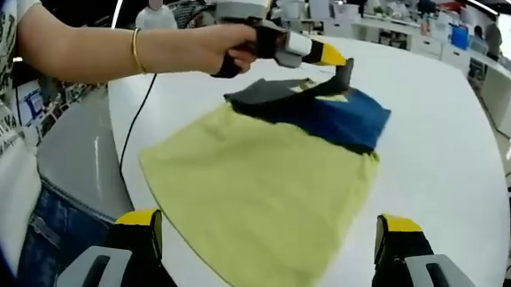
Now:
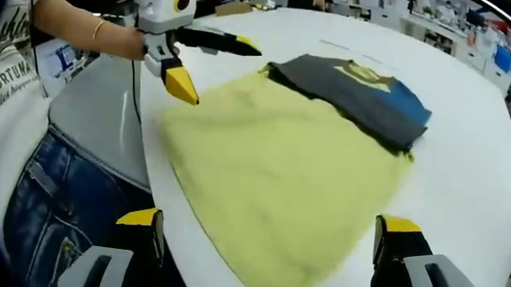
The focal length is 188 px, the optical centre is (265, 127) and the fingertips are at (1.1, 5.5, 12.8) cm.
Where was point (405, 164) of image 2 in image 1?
[371, 165]
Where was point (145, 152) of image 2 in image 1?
[130, 194]
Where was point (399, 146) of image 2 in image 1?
[364, 149]
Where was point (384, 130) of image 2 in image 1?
[348, 138]
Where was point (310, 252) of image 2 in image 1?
[299, 259]
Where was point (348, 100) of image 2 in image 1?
[309, 118]
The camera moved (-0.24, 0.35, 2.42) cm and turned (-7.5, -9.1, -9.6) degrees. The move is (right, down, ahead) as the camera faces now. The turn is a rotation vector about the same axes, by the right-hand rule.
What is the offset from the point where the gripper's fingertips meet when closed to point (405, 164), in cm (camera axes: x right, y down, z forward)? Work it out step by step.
Match in image 1: (371, 165)
Lens distortion: too large to triangulate
Depth ≈ 18.9 cm
Right of the camera ≈ 17.9 cm
Down from the camera ≈ 4.7 cm
From the fingertips = (right, down, depth) - fingertips = (17.9, 4.7, 18.9) - (1.1, 5.5, 12.8) = (16.8, -0.8, 6.1) cm
Between the fingers? no
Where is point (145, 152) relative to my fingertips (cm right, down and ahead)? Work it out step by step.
Match in image 1: (130, 194)
Lens distortion: too large to triangulate
Depth ≈ 25.5 cm
Right of the camera ≈ -19.2 cm
Down from the camera ≈ 4.0 cm
From the fingertips = (right, down, depth) - fingertips = (-19.2, 4.0, 25.5) - (1.1, 5.5, 12.8) = (-20.3, -1.5, 12.7) cm
Between the fingers? no
